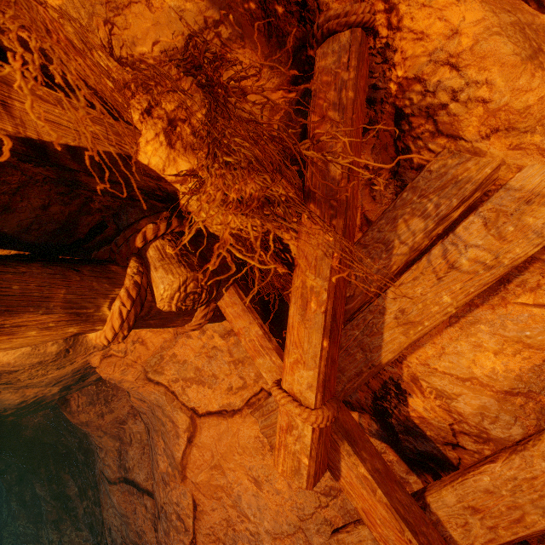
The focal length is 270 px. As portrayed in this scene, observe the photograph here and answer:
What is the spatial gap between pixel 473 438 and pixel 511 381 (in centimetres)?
31

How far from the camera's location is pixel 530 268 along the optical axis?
1095 millimetres

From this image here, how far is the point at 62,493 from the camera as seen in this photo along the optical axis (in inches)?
156

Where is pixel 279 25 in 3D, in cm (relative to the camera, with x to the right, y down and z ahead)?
(3, -110, 122)

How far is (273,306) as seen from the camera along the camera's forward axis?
6.06 ft

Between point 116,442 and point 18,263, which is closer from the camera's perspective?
point 18,263

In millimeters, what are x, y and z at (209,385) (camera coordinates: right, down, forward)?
(-516, 918, 2217)

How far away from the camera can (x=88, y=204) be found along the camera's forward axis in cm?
154

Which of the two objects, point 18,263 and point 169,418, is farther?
point 169,418

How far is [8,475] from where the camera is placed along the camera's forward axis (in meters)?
4.39

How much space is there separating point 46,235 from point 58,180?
41 cm

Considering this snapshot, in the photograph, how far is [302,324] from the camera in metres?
1.10

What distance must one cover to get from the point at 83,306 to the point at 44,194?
69 centimetres

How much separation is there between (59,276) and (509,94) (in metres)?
1.77

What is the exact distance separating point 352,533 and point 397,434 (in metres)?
0.51

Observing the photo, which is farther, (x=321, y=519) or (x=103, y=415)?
(x=103, y=415)

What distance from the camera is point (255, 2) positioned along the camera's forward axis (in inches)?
47.2

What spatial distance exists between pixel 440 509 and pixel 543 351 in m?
0.76

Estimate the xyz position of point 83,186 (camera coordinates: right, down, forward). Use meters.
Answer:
(-0.97, -0.44, 1.40)

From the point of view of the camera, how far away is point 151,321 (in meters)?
1.44

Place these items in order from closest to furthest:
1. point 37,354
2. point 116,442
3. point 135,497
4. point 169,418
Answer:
point 37,354 → point 169,418 → point 135,497 → point 116,442

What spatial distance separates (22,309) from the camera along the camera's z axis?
3.22 ft

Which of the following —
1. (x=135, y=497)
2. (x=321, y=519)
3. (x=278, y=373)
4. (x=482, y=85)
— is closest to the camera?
(x=482, y=85)
